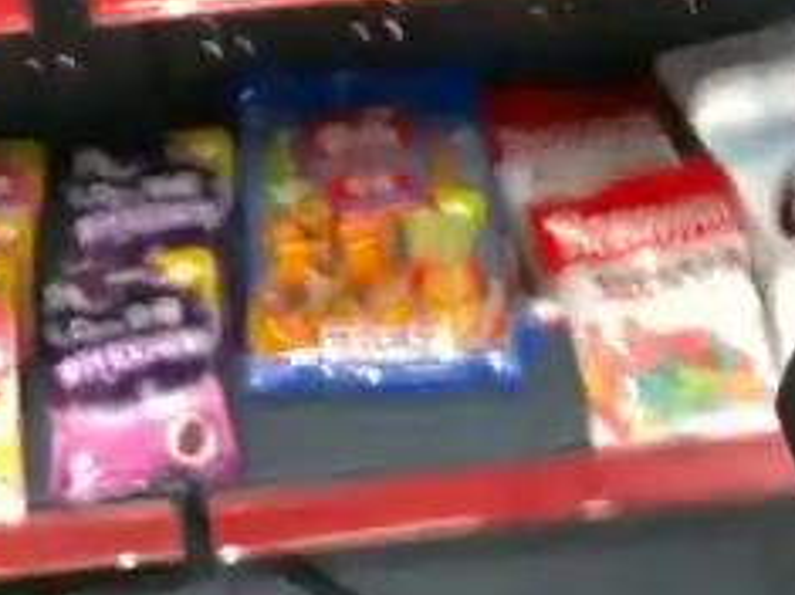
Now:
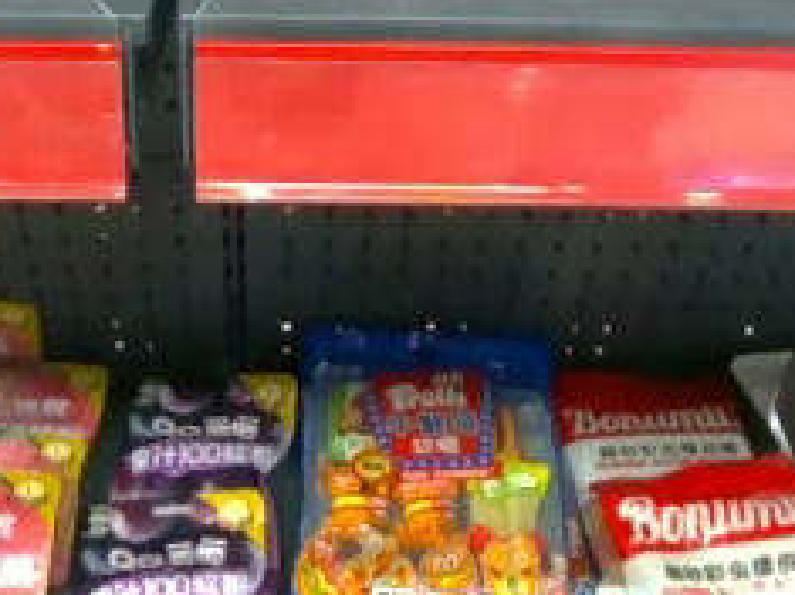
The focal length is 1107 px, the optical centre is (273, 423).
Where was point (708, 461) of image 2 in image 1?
[634, 169]
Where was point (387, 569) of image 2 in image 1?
[334, 310]
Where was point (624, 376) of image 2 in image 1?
[551, 90]
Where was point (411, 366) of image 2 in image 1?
[340, 106]
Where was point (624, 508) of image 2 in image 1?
[553, 226]
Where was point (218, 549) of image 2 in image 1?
[173, 309]
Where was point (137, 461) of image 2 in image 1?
[83, 232]
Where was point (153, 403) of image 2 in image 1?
[91, 172]
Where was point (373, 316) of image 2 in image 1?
[295, 54]
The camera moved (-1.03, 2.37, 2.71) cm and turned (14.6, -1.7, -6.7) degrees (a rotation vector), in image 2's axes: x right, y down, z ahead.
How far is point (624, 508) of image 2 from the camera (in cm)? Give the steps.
Match in image 1: (553, 226)
Lens distortion: small
Corrected for the turn = (553, 226) rotated by (-14.6, 1.7, 6.7) degrees = (590, 545)
Parallax in y = 545 - 508 = 37 px
Pixels from centre = 545 - 423 = 122 px
Depth = (focal length * move down - pixels from centre * move ahead) / parallax = (1107 * 2.37 - 122 * 2.71) / 37 = (2623.59 - 330.62) / 37 = 2292.97 / 37 = 62.0 cm
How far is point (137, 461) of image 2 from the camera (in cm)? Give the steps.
Match in image 1: (83, 232)
Lens distortion: small
Corrected for the turn = (83, 232) rotated by (-14.6, 1.7, 6.7) degrees = (126, 497)
Parallax in y = 497 - 461 = 36 px
Pixels from centre = 497 - 423 = 74 px
Depth = (focal length * move down - pixels from centre * move ahead) / parallax = (1107 * 2.37 - 74 * 2.71) / 36 = (2623.59 - 200.54) / 36 = 2423.05 / 36 = 67.3 cm
